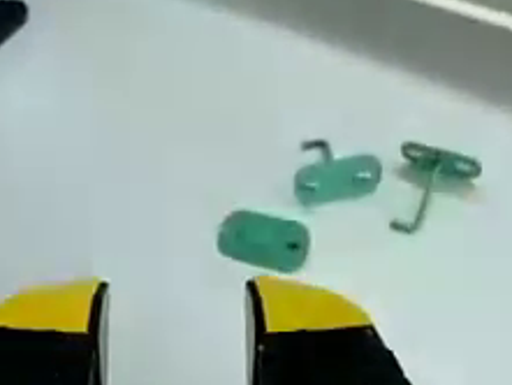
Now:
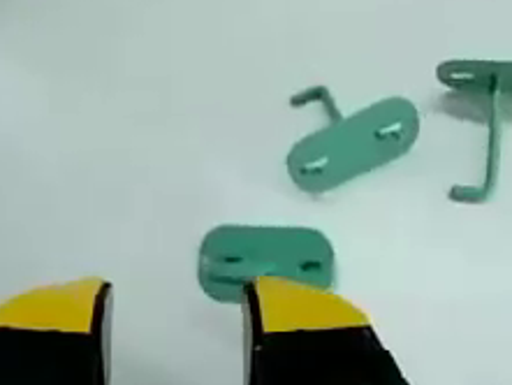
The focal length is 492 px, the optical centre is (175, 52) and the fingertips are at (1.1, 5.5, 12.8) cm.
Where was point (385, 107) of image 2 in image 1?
[361, 160]
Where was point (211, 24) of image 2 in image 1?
[253, 78]
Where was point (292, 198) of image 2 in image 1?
[288, 202]
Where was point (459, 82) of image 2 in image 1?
[414, 158]
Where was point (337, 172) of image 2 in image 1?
[323, 194]
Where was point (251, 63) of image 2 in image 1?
[269, 112]
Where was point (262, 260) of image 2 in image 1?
[264, 237]
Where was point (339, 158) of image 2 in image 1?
[326, 185]
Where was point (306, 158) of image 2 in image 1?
[306, 179]
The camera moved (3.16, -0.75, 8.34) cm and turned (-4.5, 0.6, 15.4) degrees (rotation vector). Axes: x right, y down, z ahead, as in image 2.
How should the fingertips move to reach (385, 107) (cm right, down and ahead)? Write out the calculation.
Same point in image 1: (361, 160)
Lens distortion: large, but it has little effect on this depth
Without the rotation = (361, 160) rotated by (4.5, -0.6, -15.4) degrees = (370, 69)
Parallax in y = 69 - 107 = -38 px
Pixels from centre = 69 - 52 = 17 px
Depth = (focal length * move down - pixels from centre * move ahead) / parallax = (492 * (-0.75) - 17 * 8.34) / (-38) = (-369 - 141.78) / (-38) = -510.78 / (-38) = 13.4 cm
Right of the camera: about 6.1 cm
Down from the camera: about 1.6 cm
Offset = (right, down, depth) - fingertips = (6.1, 1.6, 13.4) - (1.1, 5.5, 12.8) = (5.0, -3.9, 0.6) cm
Is that point where the fingertips would close? no
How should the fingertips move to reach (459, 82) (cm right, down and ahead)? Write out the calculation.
Same point in image 1: (414, 158)
Lens distortion: too large to triangulate
Estimated depth: about 14.3 cm
Right of the camera: about 9.4 cm
Down from the camera: about 1.0 cm
Offset = (right, down, depth) - fingertips = (9.4, 1.0, 14.3) - (1.1, 5.5, 12.8) = (8.3, -4.5, 1.5) cm
Is that point where the fingertips would close? no
